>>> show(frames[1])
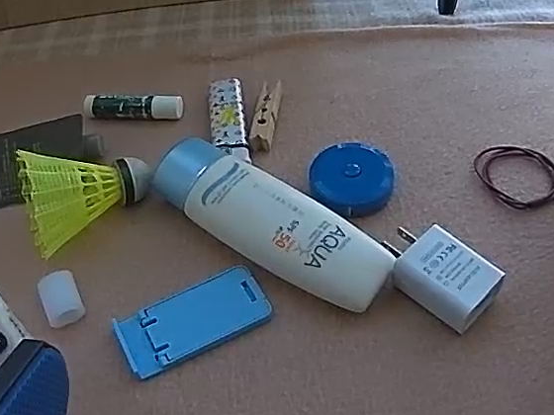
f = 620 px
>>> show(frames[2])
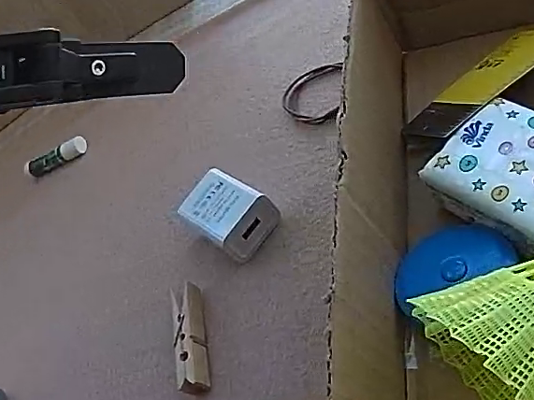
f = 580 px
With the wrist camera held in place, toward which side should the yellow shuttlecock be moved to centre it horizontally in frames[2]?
Left.
